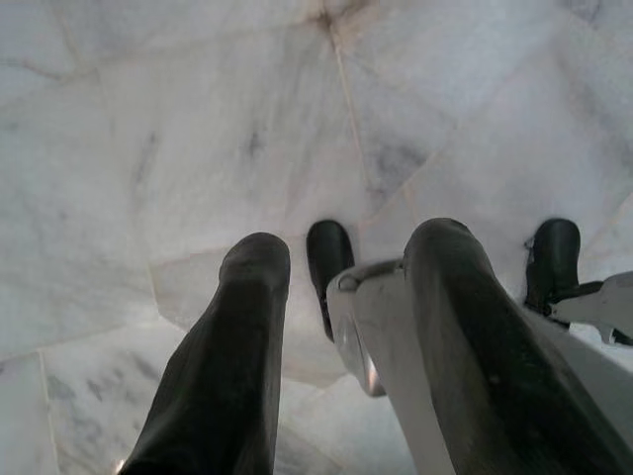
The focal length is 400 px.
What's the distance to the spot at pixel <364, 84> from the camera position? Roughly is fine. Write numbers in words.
Sixty-one centimetres.
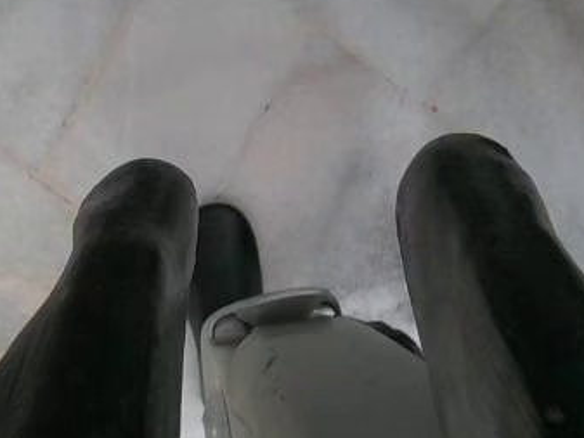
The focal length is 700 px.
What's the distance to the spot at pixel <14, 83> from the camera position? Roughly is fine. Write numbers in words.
Fifty-seven centimetres.
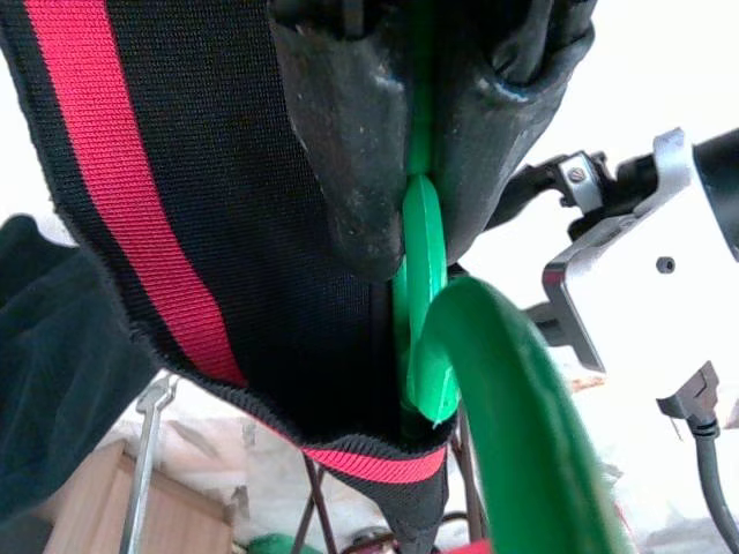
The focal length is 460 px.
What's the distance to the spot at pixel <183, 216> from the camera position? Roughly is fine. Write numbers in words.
Ten centimetres.
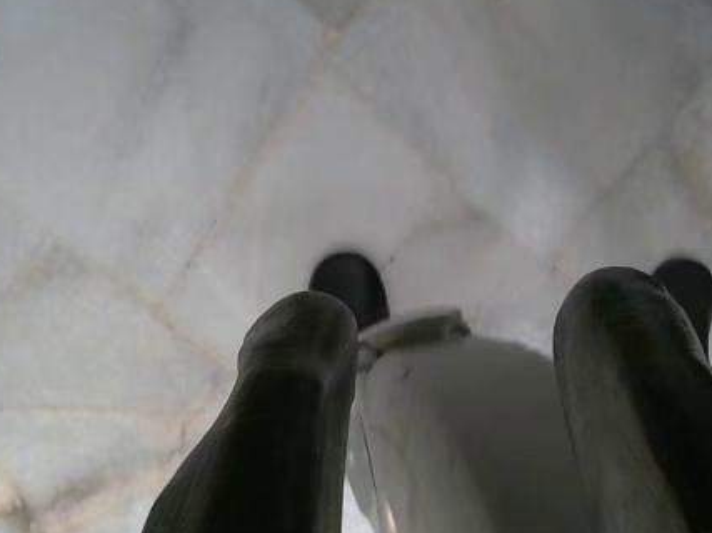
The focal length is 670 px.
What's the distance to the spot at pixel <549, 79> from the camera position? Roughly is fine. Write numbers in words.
Fifty-nine centimetres.
